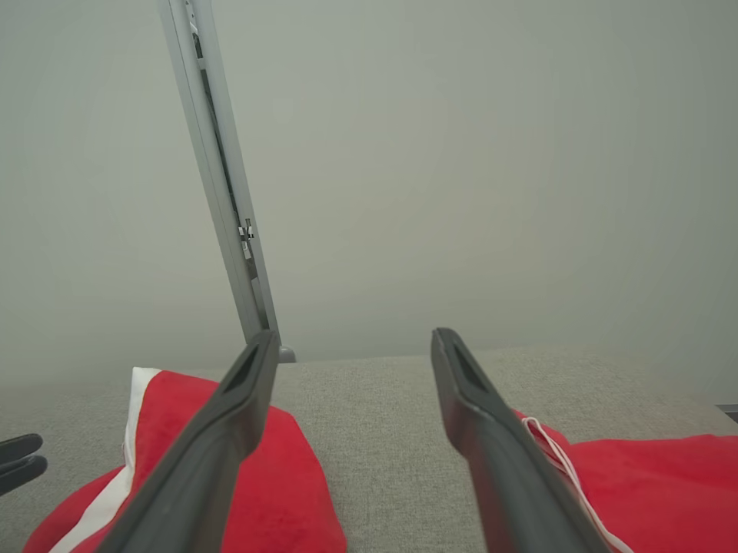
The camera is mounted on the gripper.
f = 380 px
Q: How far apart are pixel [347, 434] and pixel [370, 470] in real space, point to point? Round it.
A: around 4 cm
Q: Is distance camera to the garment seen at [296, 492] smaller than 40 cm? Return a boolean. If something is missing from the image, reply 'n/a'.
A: true
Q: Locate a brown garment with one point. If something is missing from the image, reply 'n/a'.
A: n/a
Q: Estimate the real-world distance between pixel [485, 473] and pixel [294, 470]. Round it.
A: around 20 cm
